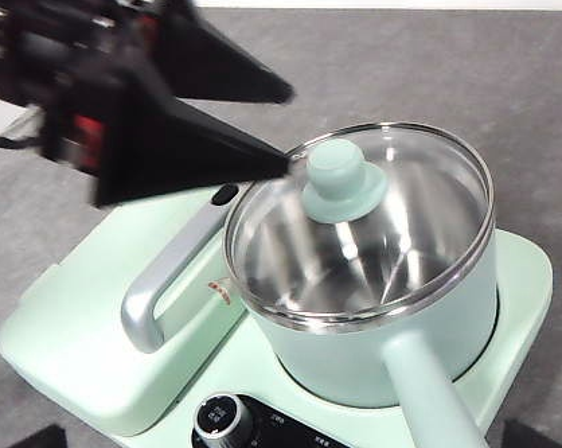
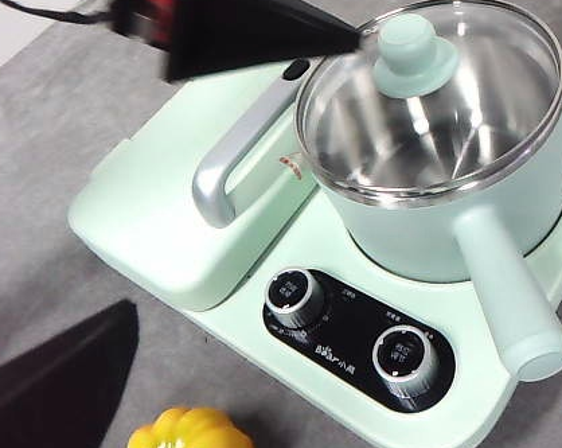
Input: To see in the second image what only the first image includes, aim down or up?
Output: up
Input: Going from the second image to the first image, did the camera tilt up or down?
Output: up
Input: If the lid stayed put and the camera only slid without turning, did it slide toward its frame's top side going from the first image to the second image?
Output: no
